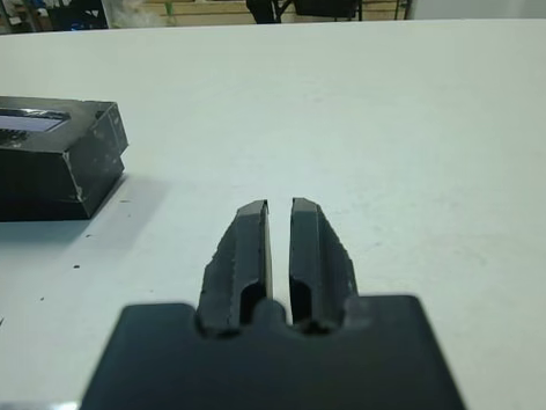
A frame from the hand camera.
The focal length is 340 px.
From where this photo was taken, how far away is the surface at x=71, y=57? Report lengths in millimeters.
471 mm.

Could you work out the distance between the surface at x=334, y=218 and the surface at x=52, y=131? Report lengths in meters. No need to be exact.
0.14 m.

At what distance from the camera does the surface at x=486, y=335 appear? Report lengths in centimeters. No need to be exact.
11 cm.

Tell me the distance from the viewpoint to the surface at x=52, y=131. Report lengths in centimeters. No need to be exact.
16 cm.

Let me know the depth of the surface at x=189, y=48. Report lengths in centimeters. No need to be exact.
49 cm.

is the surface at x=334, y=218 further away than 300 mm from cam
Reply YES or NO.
NO.

